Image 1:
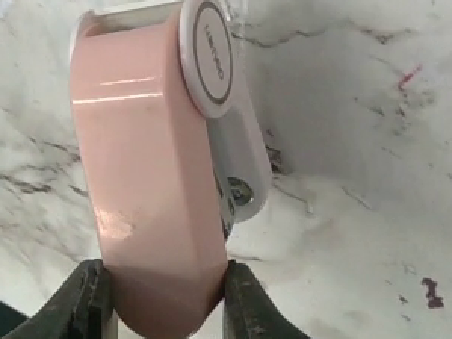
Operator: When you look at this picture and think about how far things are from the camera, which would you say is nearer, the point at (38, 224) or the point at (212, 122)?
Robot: point at (212, 122)
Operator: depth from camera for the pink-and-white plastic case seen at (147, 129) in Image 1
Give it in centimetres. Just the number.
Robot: 12.1
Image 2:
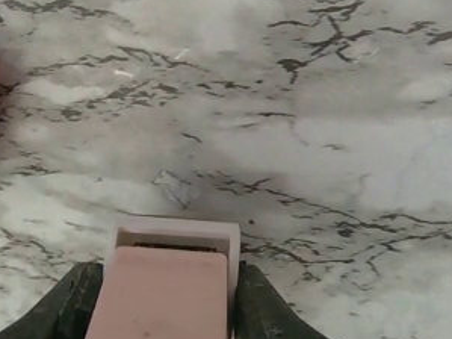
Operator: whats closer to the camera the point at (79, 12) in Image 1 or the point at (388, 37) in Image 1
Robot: point at (388, 37) in Image 1
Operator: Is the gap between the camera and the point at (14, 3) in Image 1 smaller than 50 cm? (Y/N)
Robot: Y
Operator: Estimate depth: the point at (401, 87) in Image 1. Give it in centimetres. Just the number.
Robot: 16.4
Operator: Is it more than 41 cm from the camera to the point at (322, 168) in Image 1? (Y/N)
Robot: N
